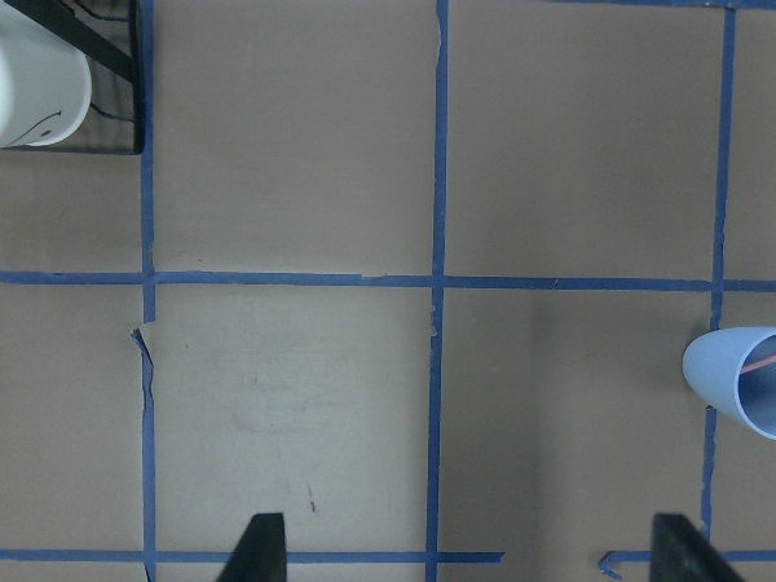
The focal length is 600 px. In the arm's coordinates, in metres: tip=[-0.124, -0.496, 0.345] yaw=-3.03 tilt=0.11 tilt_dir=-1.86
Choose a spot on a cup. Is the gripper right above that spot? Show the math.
Cup: pixel (757, 384)
Spot straight below the gripper: (417, 376)
Error right in the picture ≈ 0.282 m
Error up in the picture ≈ -0.012 m
Picture right, in the arm's axes = (cos(yaw), sin(yaw)) = (cos(-3.03), sin(-3.03)) = (-0.994, -0.111)
Picture up, in the arm's axes = (-sin(yaw), cos(yaw)) = (0.111, -0.994)
Move = error right × picture right + error up × picture up = 0.282 × (-0.994, -0.111) + (-0.012) × (0.111, -0.994) = (-0.282, -0.019) m
New position = tip + move = (-0.124, -0.496) + (-0.282, -0.019) = (-0.406, -0.515) m
Distance to move = √((-0.282)² + (-0.019)²) = 0.283 m
Lined up (within 0.02 m)? 0.283 ≥ 0.02, so no
